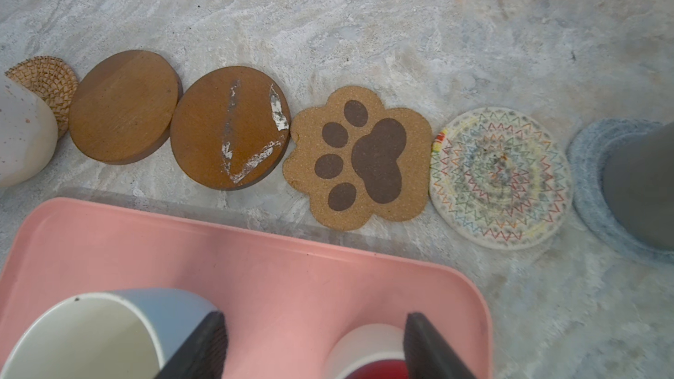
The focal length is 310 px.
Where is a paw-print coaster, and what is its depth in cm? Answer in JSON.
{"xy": [357, 164], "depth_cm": 26.3}
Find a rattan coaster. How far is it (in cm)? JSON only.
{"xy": [43, 75], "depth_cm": 32.4}
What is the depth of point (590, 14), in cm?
28.5
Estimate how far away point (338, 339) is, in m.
0.23
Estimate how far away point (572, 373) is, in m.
0.21
